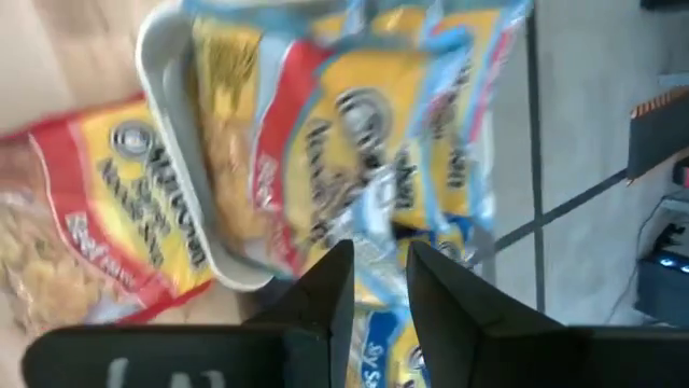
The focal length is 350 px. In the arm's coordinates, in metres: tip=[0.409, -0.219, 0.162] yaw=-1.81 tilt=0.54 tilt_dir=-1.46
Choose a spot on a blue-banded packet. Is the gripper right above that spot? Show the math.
Blue-banded packet: pixel (385, 365)
Going straight down, the gripper lands at: (335, 229)
Error right in the image ≈ 0.045 m
Error up in the image ≈ -0.095 m
Image right, in the arm's axes = (cos(yaw), sin(yaw)) = (cos(-1.81), sin(-1.81)) = (-0.237, -0.972)
Image up, in the arm's axes = (-sin(yaw), cos(yaw)) = (0.972, -0.237)
Move = error right · image right + error up · image up = 0.045 · (-0.237, -0.972) + (-0.095) · (0.972, -0.237) = (-0.103, -0.021) m
Target = tip + move = (0.409, -0.219) + (-0.103, -0.021) = (0.306, -0.240) m
Length of the move = √((-0.103)² + (-0.021)²) = 0.105 m
Lined up (within 0.02 m)? 0.105 ≥ 0.02, so no
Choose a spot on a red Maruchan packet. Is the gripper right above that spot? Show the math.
Red Maruchan packet: pixel (103, 254)
Going straight down, the gripper lands at: (335, 229)
Error right in the image ≈ -0.091 m
Error up in the image ≈ -0.029 m
Image right, in the arm's axes = (cos(yaw), sin(yaw)) = (cos(-1.81), sin(-1.81)) = (-0.237, -0.972)
Image up, in the arm's axes = (-sin(yaw), cos(yaw)) = (0.972, -0.237)
Move = error right · image right + error up · image up = -0.091 · (-0.237, -0.972) + (-0.029) · (0.972, -0.237) = (-0.007, 0.095) m
Target = tip + move = (0.409, -0.219) + (-0.007, 0.095) = (0.402, -0.124) m
Length of the move = √((-0.007)² + 0.095²) = 0.095 m
Lined up (within 0.02 m)? 0.095 ≥ 0.02, so no
